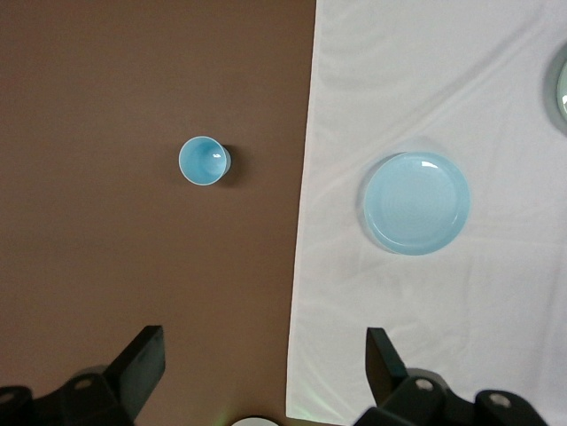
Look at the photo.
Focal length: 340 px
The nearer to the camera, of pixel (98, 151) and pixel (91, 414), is pixel (91, 414).
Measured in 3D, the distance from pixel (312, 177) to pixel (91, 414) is 21.6 inches.
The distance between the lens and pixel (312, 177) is 24.2 inches.
